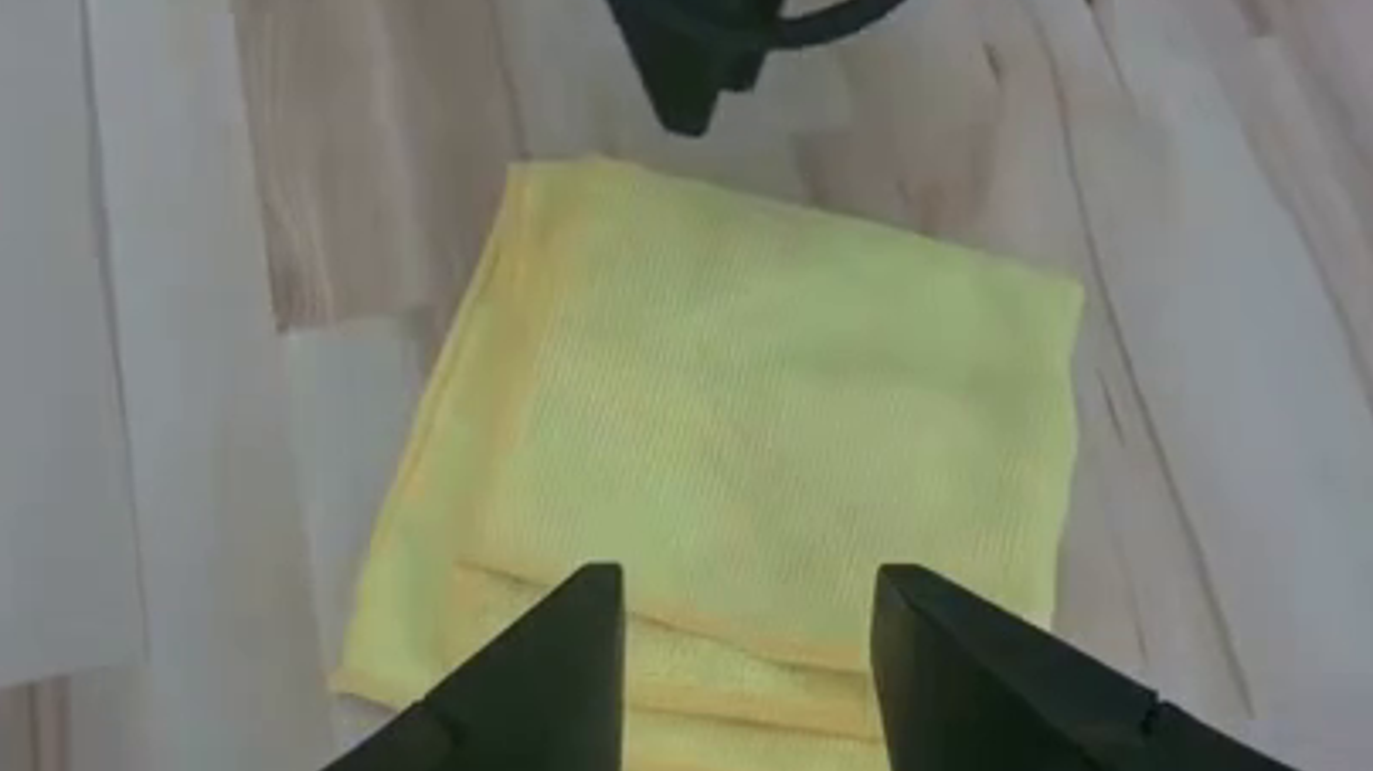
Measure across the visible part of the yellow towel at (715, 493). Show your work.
True size ≈ 17.2 cm
Endpoints: (423, 405), (1051, 596)
Size in the image = √((1051 - 423)² + (596 - 405)²) = 656 px
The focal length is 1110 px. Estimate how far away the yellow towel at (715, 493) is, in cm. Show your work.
Distance from the camera = focal length · true size / size in the image = 1110 · 17.2 / 656 = 29.1 cm
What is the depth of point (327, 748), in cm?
27.6
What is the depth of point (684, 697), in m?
0.269
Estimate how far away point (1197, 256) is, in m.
0.311
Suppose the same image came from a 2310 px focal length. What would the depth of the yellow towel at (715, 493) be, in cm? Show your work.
Distance from the camera = focal length · true size / size in the image = 2310 · 17.2 / 656 = 60.6 cm
